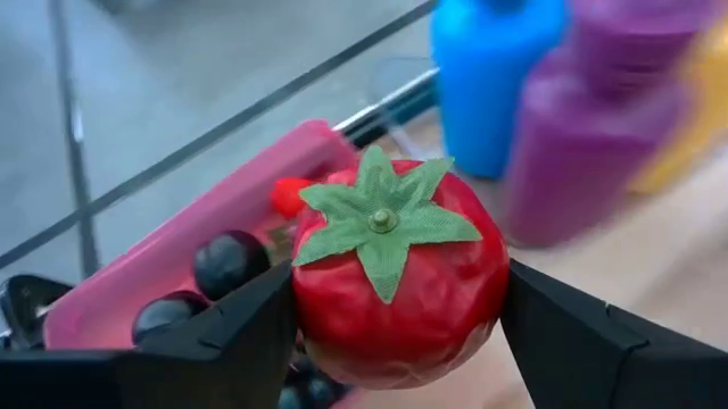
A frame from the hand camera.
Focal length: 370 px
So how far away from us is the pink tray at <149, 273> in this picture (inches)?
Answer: About 11.7 in from the camera.
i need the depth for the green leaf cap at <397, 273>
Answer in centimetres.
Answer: I'd say 8.0 cm.
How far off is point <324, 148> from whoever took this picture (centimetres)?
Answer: It's roughly 31.0 cm from the lens.
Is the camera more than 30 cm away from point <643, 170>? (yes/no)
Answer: no
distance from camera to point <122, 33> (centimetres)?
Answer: Roughly 218.5 cm.
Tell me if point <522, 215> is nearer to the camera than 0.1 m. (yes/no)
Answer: no
